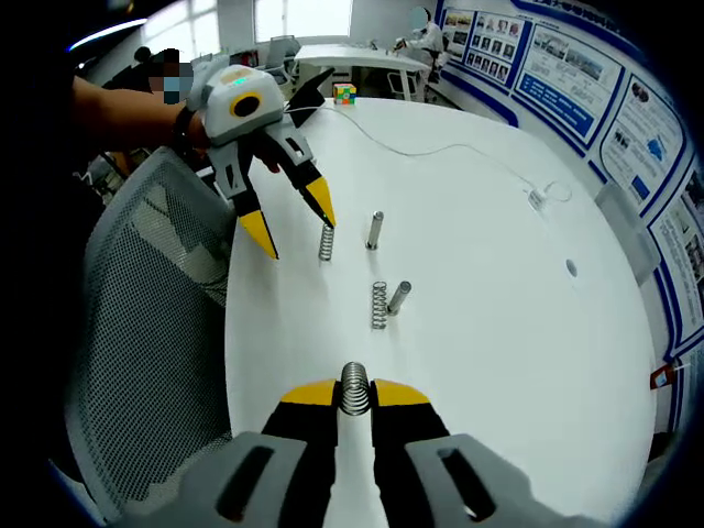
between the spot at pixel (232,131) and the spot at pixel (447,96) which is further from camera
The spot at pixel (447,96)
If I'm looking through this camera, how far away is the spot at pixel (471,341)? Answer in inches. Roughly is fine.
9 in
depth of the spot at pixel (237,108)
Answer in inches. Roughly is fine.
5 in
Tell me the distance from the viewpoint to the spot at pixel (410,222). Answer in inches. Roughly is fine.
13 in
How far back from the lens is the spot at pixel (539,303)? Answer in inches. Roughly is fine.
11 in
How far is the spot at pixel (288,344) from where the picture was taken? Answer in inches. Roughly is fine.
9 in
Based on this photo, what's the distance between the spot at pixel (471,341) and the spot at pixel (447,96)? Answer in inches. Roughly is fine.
163 in
